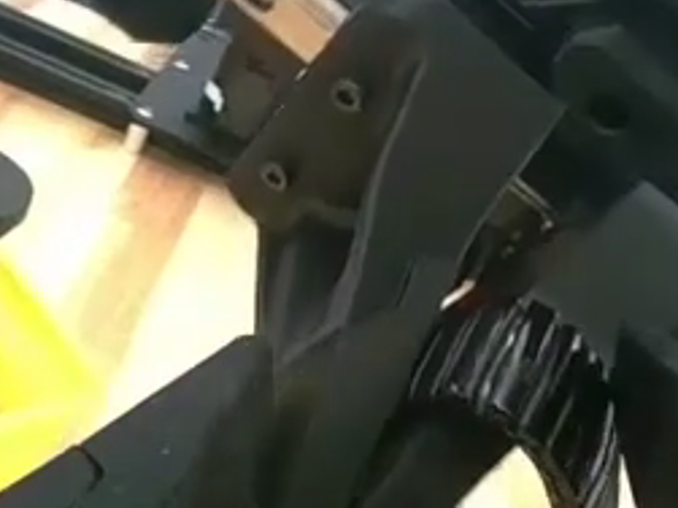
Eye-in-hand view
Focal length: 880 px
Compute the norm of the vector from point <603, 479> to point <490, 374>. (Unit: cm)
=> 2.1 centimeters
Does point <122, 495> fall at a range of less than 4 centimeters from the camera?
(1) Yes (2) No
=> (2)
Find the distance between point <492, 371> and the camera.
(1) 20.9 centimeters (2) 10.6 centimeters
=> (2)
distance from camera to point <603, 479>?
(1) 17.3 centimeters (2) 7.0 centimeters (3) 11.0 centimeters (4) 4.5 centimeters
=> (3)
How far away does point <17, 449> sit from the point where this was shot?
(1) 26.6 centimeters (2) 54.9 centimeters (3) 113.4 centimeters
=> (1)
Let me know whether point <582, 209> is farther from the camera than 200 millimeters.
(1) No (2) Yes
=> (1)
